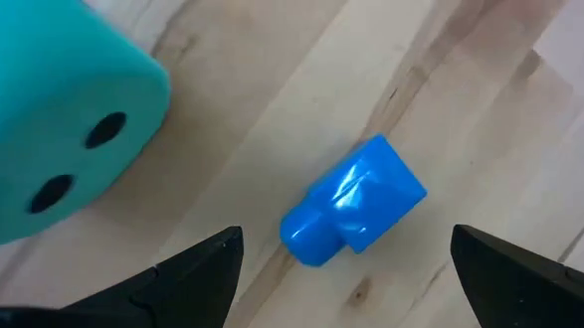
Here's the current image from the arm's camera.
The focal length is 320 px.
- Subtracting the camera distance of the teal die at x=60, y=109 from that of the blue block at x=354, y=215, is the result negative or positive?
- positive
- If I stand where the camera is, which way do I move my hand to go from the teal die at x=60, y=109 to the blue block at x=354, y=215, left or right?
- right
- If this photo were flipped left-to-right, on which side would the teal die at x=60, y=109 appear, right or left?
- right
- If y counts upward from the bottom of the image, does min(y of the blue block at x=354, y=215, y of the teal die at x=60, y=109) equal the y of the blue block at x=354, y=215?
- yes
